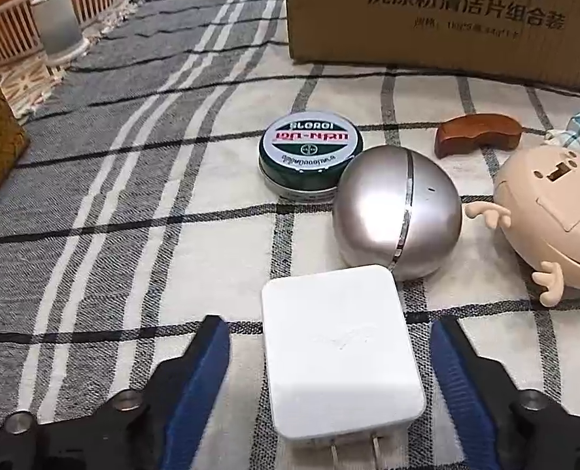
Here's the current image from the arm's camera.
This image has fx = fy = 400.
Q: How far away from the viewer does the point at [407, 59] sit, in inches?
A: 9.6 in
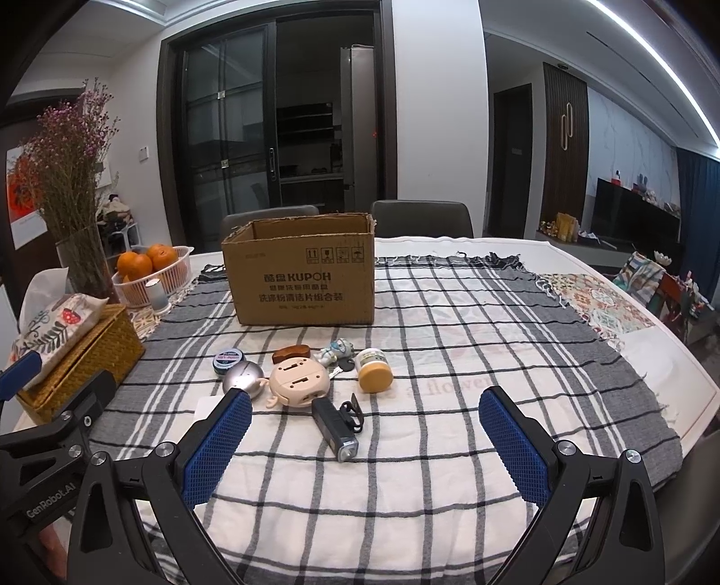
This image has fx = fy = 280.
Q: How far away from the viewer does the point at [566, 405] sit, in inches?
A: 10.7 in
